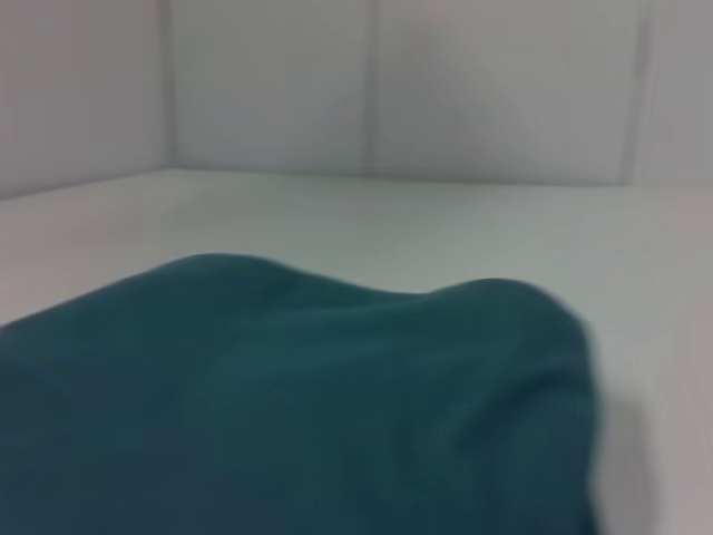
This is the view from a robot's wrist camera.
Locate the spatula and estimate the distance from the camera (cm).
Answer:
This photo doesn't show any spatula.
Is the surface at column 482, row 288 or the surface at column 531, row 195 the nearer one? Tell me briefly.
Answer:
The surface at column 482, row 288, it seems.
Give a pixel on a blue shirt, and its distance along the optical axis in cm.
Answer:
column 290, row 401, 26 cm
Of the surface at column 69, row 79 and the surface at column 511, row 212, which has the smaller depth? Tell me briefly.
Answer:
Should be the surface at column 511, row 212.
